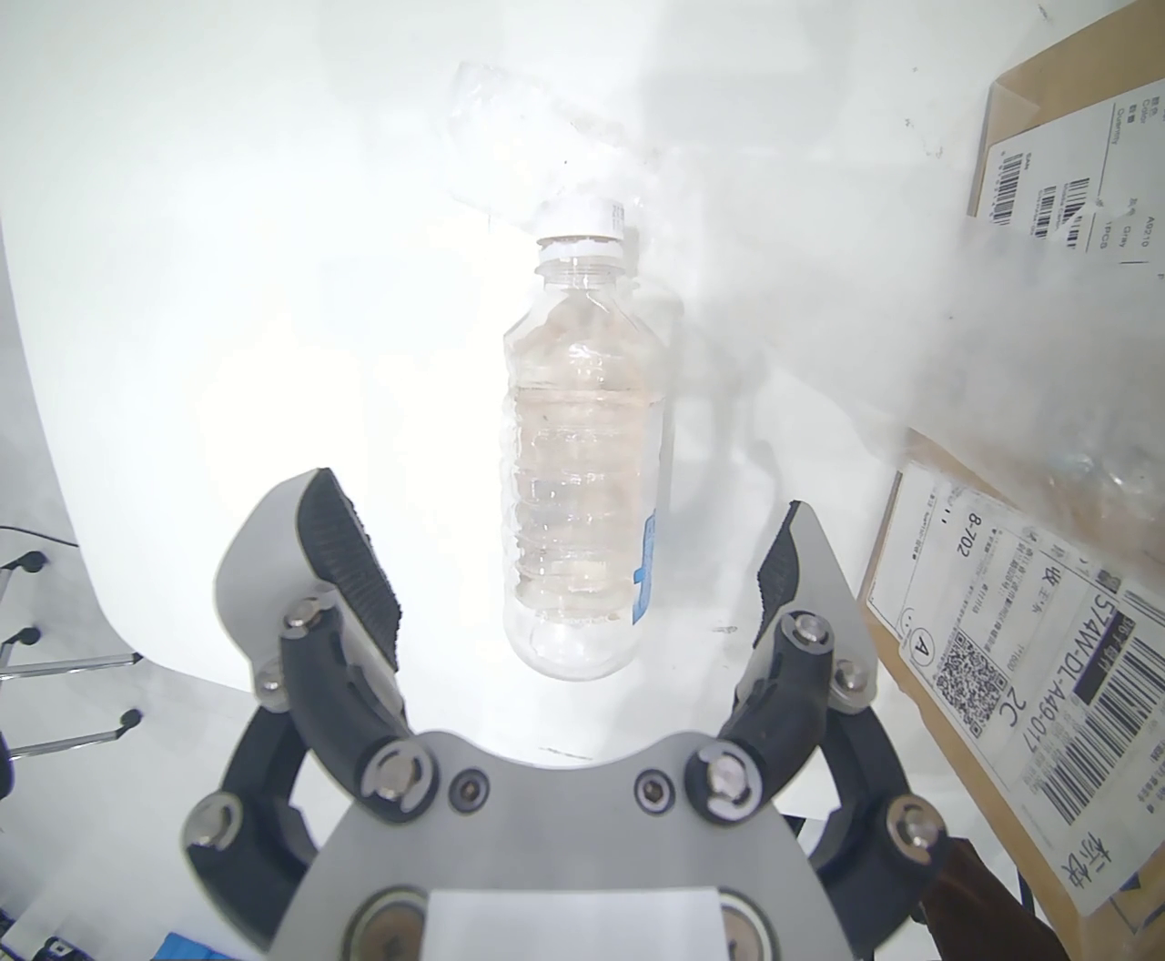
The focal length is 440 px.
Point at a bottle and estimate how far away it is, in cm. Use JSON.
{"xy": [584, 405], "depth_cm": 14.2}
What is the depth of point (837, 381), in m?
0.182
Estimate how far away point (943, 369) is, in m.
0.170
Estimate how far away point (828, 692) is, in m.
0.075
